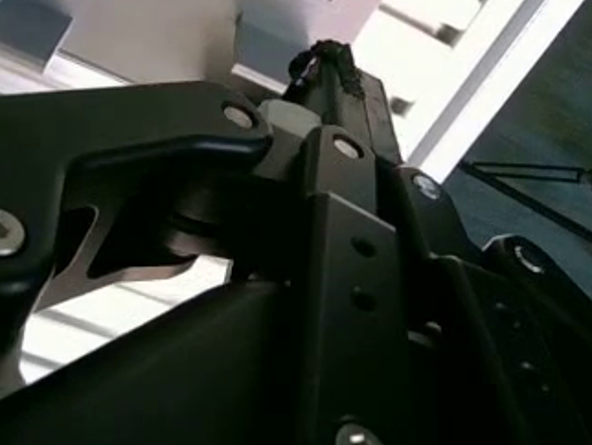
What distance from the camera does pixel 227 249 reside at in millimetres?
120

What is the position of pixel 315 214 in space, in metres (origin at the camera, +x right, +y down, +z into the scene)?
(0.003, -0.001, 0.100)

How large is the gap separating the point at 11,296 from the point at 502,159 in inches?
53.75

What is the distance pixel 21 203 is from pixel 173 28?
0.229 metres

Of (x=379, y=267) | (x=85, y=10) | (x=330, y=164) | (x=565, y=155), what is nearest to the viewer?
(x=379, y=267)

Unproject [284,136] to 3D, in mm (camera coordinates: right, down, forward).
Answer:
(-2, -15, 127)

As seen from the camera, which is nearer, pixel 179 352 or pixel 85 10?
pixel 179 352

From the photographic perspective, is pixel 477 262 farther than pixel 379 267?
Yes

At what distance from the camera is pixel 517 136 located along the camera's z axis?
4.387 feet

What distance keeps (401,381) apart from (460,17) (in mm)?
250

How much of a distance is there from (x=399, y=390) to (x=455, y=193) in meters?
1.365

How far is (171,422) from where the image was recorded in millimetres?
70

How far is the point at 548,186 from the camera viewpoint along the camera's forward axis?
4.377 feet

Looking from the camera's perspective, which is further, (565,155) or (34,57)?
(565,155)

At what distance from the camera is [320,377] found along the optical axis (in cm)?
7.4

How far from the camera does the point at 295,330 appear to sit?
82mm

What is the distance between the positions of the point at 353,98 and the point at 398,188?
3.6cm

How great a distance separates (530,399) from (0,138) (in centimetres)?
6.9

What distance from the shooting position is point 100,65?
1.006 ft

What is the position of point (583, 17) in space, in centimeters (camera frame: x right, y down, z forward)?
(47.9, -34.0, 118.3)

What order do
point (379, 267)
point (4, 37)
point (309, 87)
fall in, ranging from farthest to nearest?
point (4, 37)
point (309, 87)
point (379, 267)

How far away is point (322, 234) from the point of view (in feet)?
0.314

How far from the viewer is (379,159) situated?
135 mm
